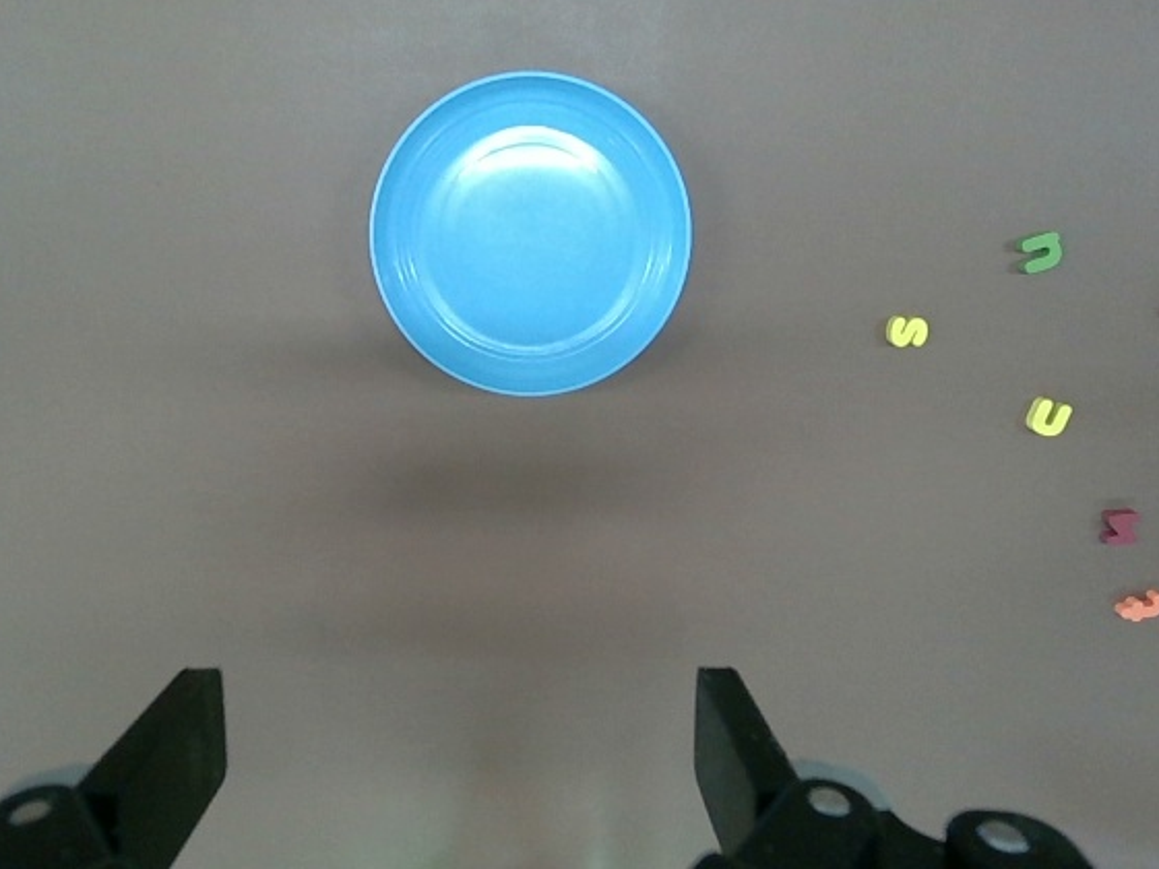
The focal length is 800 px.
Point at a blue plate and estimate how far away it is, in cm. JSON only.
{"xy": [531, 230], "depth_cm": 51.0}
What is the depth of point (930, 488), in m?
0.559
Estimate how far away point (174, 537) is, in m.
0.567
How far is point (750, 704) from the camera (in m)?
0.133
